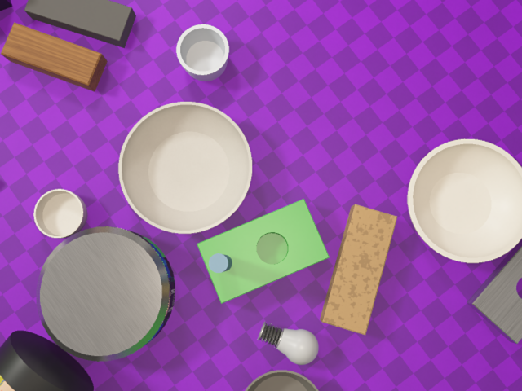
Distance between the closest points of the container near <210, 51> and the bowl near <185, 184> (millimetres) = 21
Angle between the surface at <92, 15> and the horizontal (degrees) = 0
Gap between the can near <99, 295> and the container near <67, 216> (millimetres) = 4
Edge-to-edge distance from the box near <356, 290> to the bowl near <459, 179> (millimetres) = 8
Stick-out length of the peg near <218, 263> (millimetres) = 52
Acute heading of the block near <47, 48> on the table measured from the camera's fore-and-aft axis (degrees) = 70
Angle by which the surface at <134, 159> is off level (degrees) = 49
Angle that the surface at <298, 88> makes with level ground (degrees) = 0
